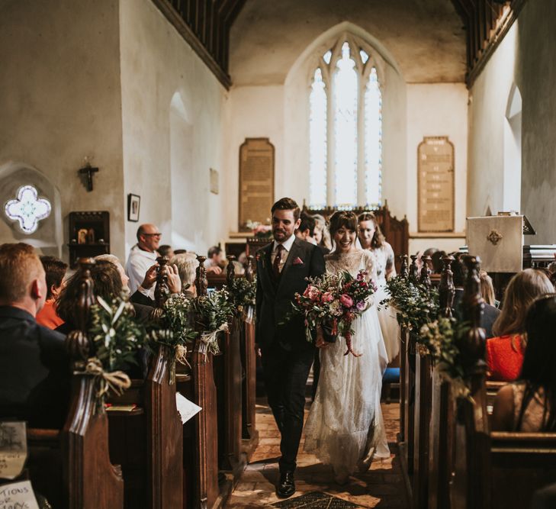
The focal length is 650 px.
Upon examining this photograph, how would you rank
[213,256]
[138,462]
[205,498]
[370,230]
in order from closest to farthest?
[138,462] < [205,498] < [370,230] < [213,256]

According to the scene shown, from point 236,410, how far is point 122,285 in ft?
5.87

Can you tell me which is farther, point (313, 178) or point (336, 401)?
point (313, 178)

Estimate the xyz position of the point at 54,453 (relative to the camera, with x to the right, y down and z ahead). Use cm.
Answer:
(-68, 61, 197)

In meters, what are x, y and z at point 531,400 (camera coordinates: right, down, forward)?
(0.76, 0.44, 1.94)

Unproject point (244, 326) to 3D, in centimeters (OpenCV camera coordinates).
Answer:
(-25, 55, 489)

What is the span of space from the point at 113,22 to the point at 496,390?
7.19 metres

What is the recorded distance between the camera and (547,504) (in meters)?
1.60

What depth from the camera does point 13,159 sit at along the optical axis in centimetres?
823

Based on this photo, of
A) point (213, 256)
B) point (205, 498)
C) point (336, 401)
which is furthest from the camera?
point (213, 256)

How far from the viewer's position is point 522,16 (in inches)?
368

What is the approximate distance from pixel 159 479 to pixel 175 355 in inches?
19.6

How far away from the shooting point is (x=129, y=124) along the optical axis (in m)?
8.40

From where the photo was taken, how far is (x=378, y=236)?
606 centimetres

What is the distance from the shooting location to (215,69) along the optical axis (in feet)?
42.5

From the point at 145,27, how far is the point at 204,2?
3.47m

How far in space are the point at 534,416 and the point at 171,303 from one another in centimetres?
154

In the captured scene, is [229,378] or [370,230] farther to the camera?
[370,230]

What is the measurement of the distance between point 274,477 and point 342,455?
493mm

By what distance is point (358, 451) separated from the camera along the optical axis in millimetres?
3959

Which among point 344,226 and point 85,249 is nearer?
point 344,226

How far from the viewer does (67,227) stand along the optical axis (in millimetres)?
8164

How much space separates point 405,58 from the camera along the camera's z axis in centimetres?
1366
